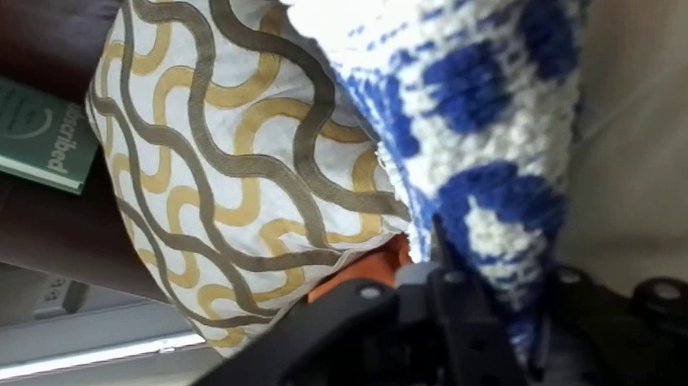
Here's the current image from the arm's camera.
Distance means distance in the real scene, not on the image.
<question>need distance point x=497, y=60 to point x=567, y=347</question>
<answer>Straight-line distance, point x=497, y=60 to point x=567, y=347: 5.7 cm.</answer>
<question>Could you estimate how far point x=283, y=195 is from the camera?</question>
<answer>Point x=283, y=195 lies at roughly 55.8 cm from the camera.</answer>
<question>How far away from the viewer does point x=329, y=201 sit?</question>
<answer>The distance from the camera to point x=329, y=201 comes out to 54.2 cm.</answer>
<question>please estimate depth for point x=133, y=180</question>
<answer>The camera sees point x=133, y=180 at a depth of 69.6 cm.</answer>
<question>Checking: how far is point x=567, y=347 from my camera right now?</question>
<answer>The z-distance from the camera to point x=567, y=347 is 10.8 cm.</answer>
